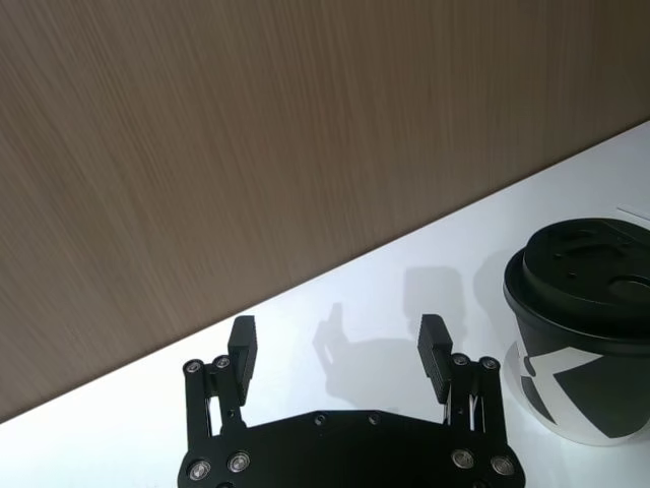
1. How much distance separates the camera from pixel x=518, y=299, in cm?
19.8 cm
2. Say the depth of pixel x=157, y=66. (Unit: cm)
29.2 cm
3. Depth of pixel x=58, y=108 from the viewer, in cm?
27.4 cm
